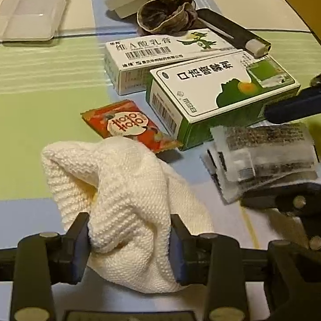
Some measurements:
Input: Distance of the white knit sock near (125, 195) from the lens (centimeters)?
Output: 13.6 cm
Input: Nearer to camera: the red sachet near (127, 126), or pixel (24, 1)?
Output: the red sachet near (127, 126)
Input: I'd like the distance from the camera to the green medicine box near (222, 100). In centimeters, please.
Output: 22.9 cm
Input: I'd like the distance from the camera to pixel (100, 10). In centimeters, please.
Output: 32.5 cm
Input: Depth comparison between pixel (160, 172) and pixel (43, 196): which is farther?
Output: pixel (43, 196)
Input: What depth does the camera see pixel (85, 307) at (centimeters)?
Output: 16.7 cm
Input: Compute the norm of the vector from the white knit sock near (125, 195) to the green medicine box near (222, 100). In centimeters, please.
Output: 12.3 cm
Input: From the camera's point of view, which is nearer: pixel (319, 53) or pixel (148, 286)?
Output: pixel (148, 286)
